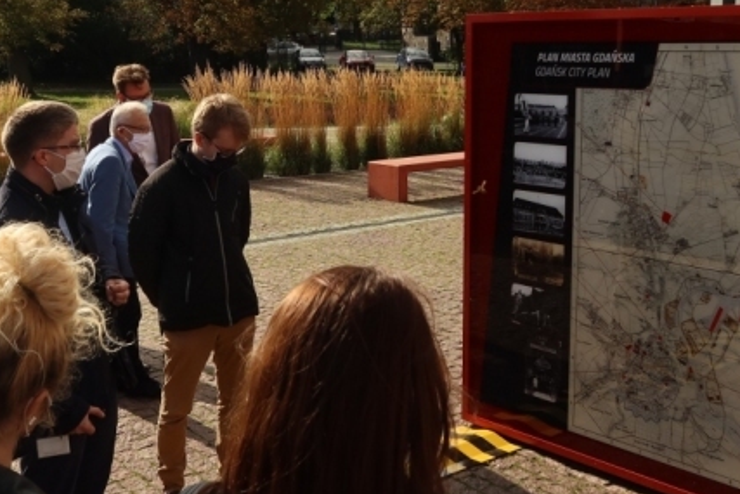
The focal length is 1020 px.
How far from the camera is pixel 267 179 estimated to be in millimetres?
15982

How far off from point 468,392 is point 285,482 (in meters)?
4.18

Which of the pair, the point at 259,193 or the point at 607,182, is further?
the point at 259,193

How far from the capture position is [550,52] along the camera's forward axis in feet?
16.3

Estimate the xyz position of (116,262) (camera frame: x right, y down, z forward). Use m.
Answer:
(-1.38, 0.08, 5.51)

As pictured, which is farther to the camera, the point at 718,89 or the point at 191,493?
the point at 718,89

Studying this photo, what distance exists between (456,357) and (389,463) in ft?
18.4

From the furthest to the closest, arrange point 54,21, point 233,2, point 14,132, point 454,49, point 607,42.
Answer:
point 454,49, point 54,21, point 233,2, point 607,42, point 14,132

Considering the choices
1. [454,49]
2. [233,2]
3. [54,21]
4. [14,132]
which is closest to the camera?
[14,132]

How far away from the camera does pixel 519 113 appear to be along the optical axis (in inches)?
202

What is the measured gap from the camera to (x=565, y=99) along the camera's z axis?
16.2 ft

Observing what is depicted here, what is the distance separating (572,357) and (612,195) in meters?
0.87

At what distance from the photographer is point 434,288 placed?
919cm

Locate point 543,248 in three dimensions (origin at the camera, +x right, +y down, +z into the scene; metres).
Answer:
(0.86, 0.01, 5.16)

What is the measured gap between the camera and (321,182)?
15812 mm

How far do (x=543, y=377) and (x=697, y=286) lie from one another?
1.06m

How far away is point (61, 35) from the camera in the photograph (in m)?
43.0

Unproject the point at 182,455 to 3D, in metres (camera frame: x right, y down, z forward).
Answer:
(-0.85, 0.94, 4.63)

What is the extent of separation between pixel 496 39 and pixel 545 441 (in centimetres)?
208

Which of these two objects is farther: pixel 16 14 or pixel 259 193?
pixel 16 14

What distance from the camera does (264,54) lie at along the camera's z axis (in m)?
39.7

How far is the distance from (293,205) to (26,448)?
10.4m

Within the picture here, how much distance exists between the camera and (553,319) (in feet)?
17.0
